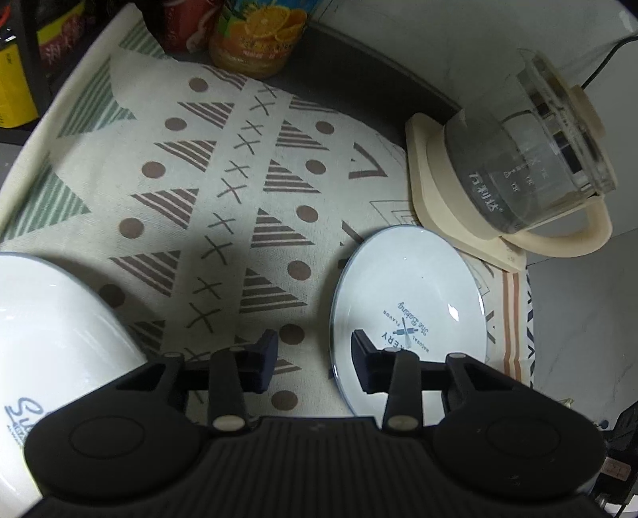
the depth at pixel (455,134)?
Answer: I'd estimate 24.8cm.
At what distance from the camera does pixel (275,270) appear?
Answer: It's about 20.3cm away.
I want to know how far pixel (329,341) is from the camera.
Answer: 20.7cm or so.
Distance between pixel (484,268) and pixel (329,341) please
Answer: It comes to 23.0cm.
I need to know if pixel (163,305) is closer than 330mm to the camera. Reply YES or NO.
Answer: YES
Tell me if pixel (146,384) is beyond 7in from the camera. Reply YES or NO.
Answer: NO
